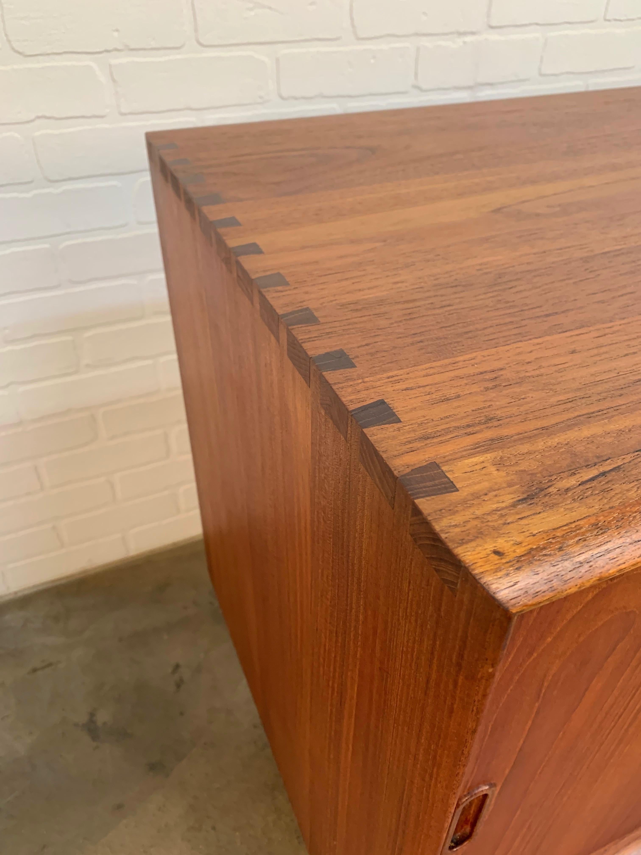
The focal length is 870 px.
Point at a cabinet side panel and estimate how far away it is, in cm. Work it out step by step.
Location: (250, 481)
Opposite edges: (152, 168), (306, 830)
Size in pixels = √((306 − 152)² + (830 − 168)²) = 680 px
Physical size ≈ 72.0 cm
Depth = focal length × physical size ÷ size in pixels = 870 × 72.0 ÷ 680 = 92.1 cm
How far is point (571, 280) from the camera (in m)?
0.71
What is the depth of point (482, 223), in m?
0.80
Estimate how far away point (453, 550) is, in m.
0.52
